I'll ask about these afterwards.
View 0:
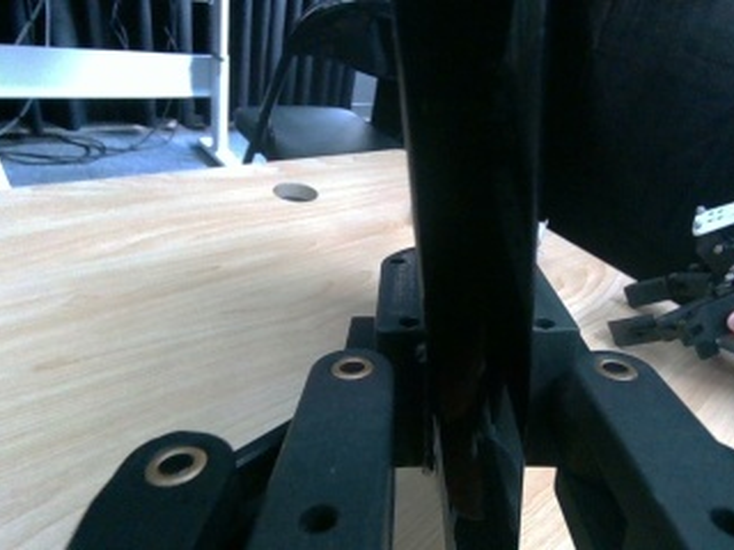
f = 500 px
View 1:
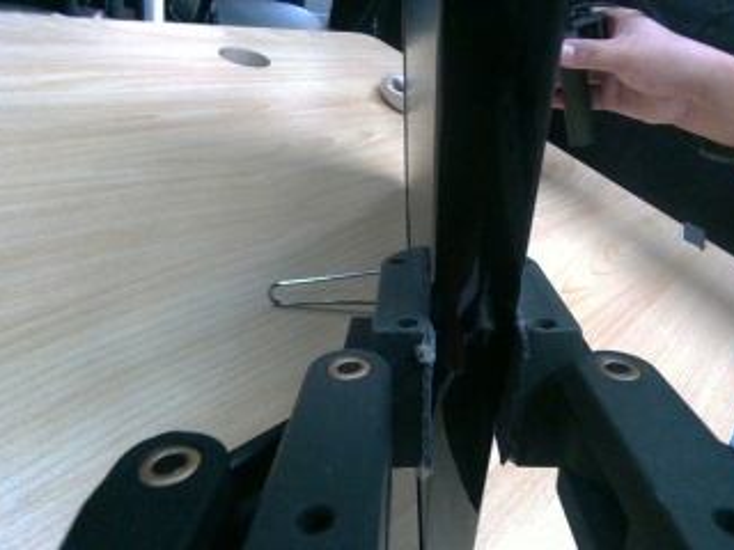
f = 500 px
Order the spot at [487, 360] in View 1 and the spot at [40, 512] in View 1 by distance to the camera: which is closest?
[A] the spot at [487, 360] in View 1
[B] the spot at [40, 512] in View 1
[A] the spot at [487, 360] in View 1
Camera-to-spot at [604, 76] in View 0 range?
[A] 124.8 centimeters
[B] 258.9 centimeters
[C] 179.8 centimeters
[A] 124.8 centimeters
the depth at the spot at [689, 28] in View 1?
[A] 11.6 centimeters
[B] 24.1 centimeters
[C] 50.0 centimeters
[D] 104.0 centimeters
[D] 104.0 centimeters
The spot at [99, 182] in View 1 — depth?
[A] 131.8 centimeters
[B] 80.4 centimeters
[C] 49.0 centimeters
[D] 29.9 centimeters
[D] 29.9 centimeters
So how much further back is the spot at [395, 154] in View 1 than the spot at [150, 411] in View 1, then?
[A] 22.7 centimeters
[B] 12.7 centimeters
[A] 22.7 centimeters
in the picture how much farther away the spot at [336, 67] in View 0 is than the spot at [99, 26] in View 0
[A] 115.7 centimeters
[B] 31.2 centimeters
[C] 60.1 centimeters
[C] 60.1 centimeters
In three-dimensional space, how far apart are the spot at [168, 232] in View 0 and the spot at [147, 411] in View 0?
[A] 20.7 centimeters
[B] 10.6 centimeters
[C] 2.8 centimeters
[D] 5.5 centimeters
[A] 20.7 centimeters
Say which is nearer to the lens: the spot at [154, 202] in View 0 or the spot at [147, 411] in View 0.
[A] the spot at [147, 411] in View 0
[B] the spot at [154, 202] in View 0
[A] the spot at [147, 411] in View 0
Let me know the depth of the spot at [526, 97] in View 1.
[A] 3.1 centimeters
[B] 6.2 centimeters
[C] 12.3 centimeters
[B] 6.2 centimeters
